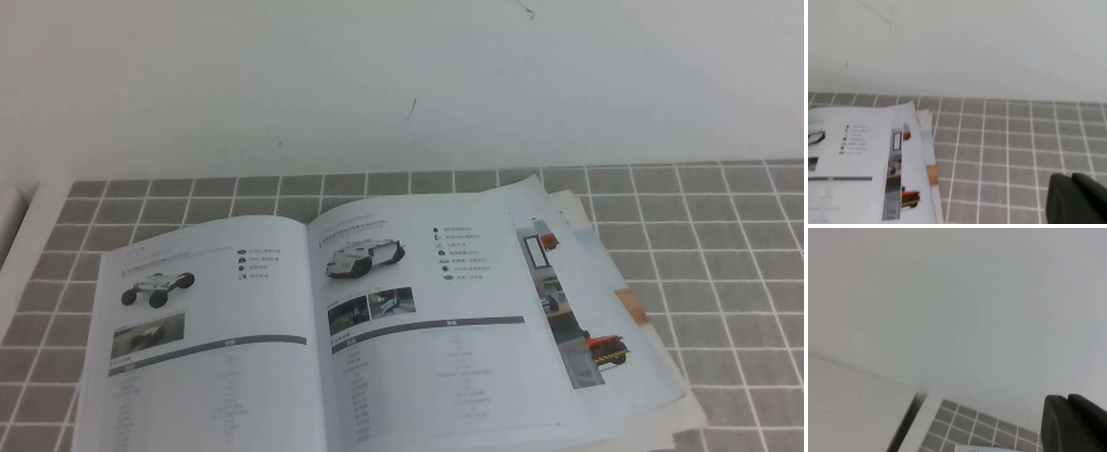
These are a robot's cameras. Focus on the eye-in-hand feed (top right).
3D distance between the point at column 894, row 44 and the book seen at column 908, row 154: 20.7 centimeters
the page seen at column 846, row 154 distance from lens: 52.2 centimeters
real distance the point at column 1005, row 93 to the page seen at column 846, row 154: 34.1 centimeters
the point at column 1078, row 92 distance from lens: 58.4 centimeters
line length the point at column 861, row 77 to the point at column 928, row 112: 16.1 centimeters
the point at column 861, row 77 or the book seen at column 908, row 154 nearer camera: the book seen at column 908, row 154
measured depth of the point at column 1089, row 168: 50.2 centimeters
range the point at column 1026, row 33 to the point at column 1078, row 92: 18.8 centimeters
